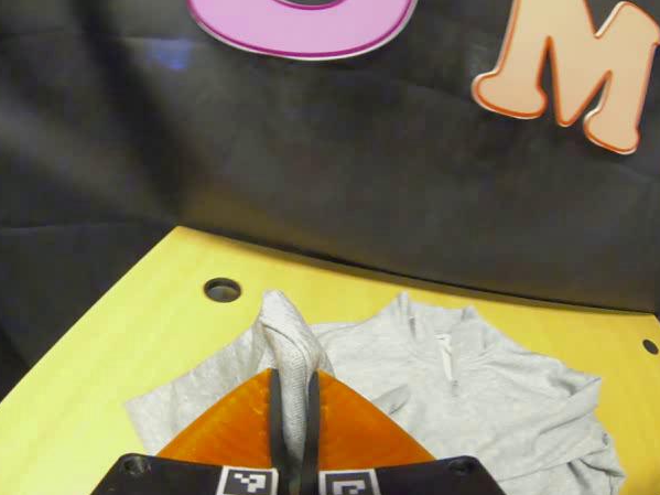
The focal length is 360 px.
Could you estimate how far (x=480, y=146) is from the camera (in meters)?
0.393

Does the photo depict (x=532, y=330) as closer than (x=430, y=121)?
No

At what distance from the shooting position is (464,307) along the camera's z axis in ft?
1.620

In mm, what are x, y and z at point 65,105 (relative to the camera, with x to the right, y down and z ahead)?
(-388, -233, 372)

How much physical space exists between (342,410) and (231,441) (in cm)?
3.9

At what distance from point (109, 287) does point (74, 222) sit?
15.3 cm

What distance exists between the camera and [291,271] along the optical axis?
0.534 m

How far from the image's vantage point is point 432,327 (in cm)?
44.9

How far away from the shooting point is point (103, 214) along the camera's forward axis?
0.484 metres

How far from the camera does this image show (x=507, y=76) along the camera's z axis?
13.25 inches

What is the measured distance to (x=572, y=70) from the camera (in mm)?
319

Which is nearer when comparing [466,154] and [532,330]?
[466,154]

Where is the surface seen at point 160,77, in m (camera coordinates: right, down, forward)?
(-0.221, -0.252, 0.375)

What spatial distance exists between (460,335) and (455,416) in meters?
0.131

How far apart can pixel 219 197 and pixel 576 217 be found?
54.8 centimetres

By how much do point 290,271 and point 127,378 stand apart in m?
0.298

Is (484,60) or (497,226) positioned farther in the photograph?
(497,226)

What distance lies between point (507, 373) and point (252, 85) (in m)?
0.520

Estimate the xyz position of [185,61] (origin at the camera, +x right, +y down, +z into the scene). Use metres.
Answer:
(-0.182, -0.269, 0.365)

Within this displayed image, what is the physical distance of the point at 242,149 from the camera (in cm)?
43.7

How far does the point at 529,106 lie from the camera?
35.6 cm
